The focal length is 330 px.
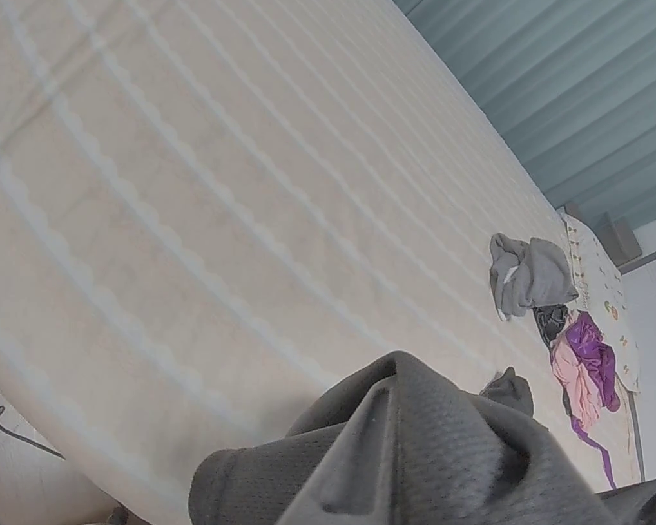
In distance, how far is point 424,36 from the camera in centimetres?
133.6

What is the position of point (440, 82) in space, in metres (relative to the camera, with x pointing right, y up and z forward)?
(0.350, 0.591, 0.951)

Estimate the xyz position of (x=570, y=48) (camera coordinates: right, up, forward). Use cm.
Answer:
(104.3, 95.2, 102.8)

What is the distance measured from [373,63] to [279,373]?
2.227 ft

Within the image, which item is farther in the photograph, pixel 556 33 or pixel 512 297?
pixel 556 33

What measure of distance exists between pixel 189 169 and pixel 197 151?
0.026 meters

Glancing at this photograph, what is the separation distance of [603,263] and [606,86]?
0.845 meters

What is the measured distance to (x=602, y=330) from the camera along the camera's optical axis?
32.06 inches

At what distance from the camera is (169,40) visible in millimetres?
358

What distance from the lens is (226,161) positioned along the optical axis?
14.02 inches

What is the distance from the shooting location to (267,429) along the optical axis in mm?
278

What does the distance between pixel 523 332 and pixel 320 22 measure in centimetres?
78.2

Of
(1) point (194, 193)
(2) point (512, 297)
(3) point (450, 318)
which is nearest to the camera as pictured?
(1) point (194, 193)

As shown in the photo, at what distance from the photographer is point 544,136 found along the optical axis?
4.397 feet

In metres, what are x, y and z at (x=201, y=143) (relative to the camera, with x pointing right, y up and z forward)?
(-0.139, 0.122, 0.343)

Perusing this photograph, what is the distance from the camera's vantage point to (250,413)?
0.277m

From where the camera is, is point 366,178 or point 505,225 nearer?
point 366,178

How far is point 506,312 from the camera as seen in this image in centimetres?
55.7

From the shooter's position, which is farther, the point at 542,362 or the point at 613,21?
the point at 613,21

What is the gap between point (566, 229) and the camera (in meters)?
1.219

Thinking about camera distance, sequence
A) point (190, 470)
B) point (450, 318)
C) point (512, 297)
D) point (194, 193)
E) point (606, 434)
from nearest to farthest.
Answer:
point (190, 470) < point (194, 193) < point (450, 318) < point (512, 297) < point (606, 434)

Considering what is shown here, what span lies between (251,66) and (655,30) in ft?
5.528

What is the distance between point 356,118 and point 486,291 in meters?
0.393
